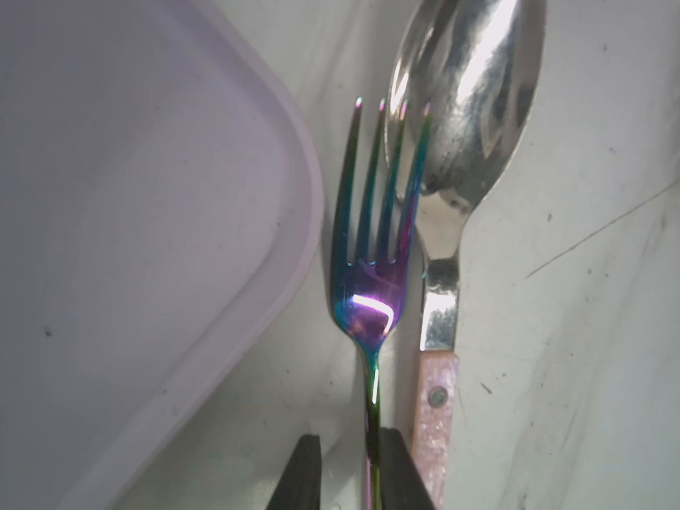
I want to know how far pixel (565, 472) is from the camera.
0.121 m

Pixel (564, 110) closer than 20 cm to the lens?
yes

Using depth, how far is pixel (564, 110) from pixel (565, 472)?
0.121 m

